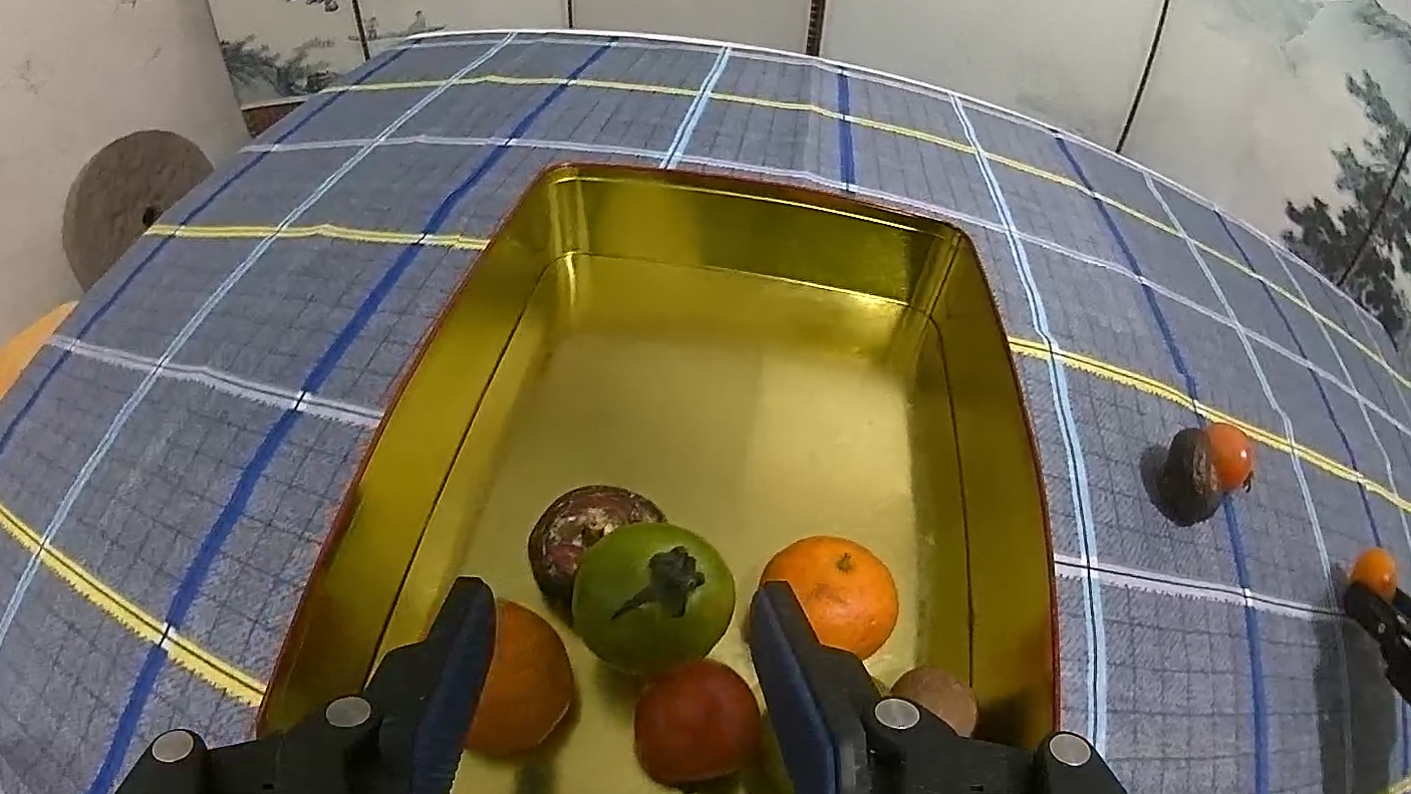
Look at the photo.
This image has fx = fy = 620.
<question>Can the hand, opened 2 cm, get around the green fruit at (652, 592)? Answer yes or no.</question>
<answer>no</answer>
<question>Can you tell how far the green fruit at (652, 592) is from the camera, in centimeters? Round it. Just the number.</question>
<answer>12</answer>
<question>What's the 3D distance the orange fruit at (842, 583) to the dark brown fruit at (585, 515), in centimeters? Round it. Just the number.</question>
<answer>7</answer>
